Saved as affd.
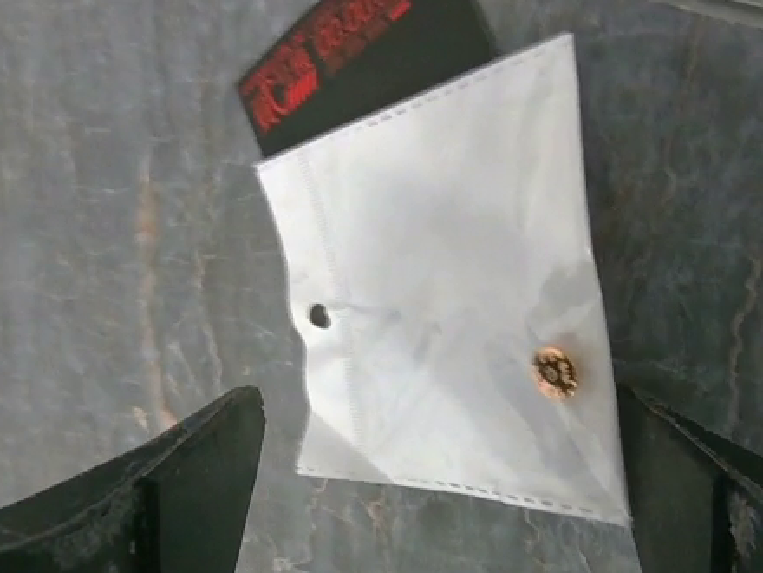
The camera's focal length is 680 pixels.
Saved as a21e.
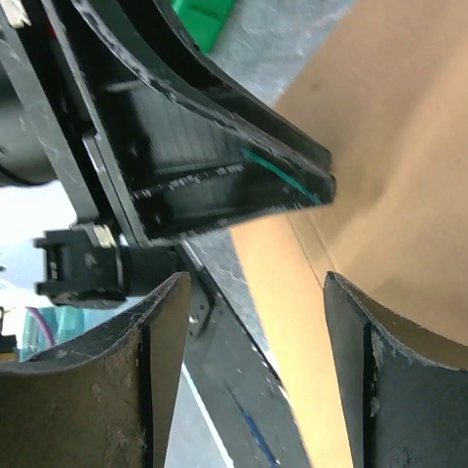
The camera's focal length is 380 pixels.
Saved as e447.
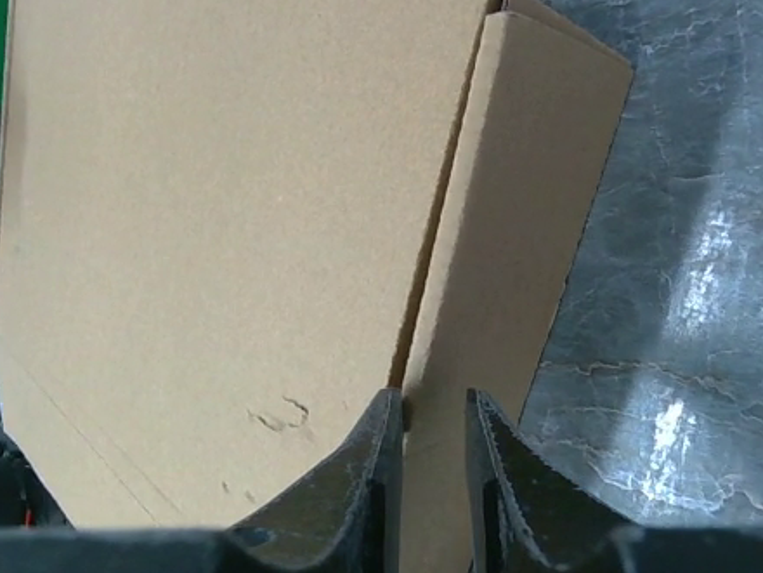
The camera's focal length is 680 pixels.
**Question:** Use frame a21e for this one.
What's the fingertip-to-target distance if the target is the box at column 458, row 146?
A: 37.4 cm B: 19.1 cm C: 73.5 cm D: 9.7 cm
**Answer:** D

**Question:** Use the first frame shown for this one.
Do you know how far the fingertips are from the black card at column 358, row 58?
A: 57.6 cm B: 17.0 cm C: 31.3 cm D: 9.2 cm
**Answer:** D

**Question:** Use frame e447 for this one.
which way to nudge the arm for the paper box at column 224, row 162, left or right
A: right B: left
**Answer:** B

